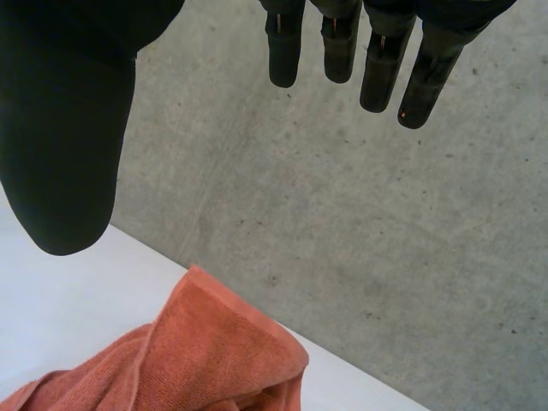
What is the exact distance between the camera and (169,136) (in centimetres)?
73.9

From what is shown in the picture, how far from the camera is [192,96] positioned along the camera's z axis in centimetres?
72.1

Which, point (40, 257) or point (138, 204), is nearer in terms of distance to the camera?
point (40, 257)

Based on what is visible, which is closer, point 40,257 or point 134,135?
point 40,257

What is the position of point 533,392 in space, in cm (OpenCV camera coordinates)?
(47.6, 34.4, 60.7)

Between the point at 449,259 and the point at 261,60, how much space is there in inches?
20.98

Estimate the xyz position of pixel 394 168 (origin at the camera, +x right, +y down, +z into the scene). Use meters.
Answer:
(0.233, -0.065, 0.638)

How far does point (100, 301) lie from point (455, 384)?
0.66 meters

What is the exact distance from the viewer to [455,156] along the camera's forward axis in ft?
2.01

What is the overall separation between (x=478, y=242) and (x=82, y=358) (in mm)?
655

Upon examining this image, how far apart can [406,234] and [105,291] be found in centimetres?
54.3

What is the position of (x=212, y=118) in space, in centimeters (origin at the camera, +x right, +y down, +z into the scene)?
(-12.3, -17.8, 71.4)

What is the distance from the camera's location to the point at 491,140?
1.959 ft

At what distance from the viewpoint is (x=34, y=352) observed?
0.39 m

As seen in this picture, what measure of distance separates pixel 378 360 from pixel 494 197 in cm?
38.1

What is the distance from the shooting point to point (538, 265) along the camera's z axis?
0.59 metres

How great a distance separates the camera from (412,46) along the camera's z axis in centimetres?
61.3

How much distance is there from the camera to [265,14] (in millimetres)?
674

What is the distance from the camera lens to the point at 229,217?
0.72 m

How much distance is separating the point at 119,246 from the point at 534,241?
0.79m
